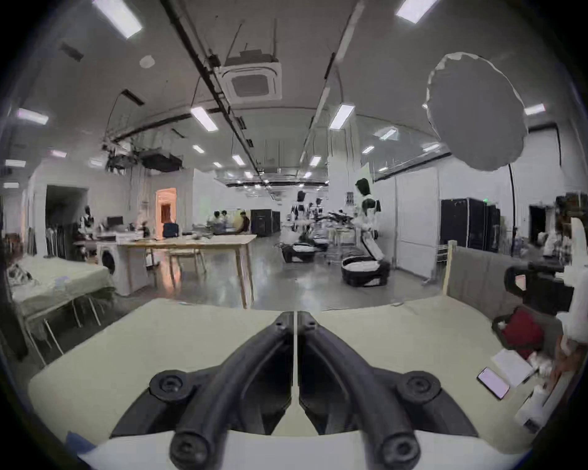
viewer distance to the spot at pixel (402, 135):
6.28 m
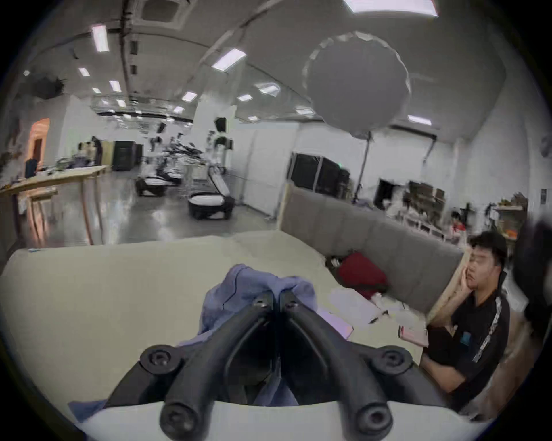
viewer distance to the spot at pixel (346, 189):
5.08 m
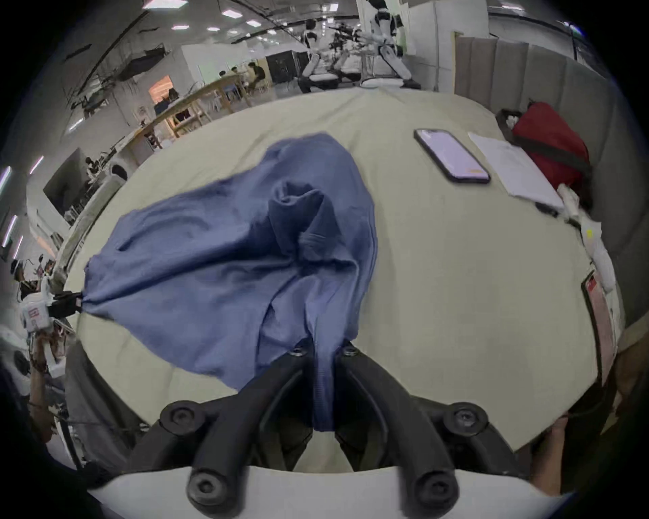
viewer distance to the spot at pixel (438, 151):
0.23 m
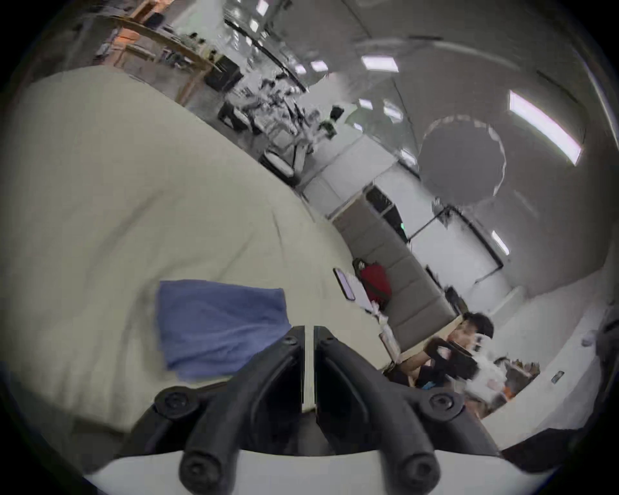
viewer distance to the spot at pixel (221, 322):
0.24 m
